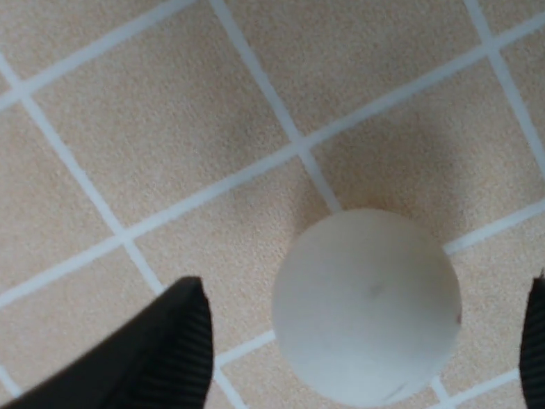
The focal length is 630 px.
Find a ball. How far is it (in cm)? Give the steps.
Location: (367, 295)
Endpoints: (272, 308), (460, 308)
Apparent size = 460 - 272 = 188 px
Real size: about 3.6 cm
Distance = focal length * real size / apparent size = 630 * 3.6 / 188 = 12.1 cm
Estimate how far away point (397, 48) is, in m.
0.133
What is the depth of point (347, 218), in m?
0.125
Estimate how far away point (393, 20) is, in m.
0.131
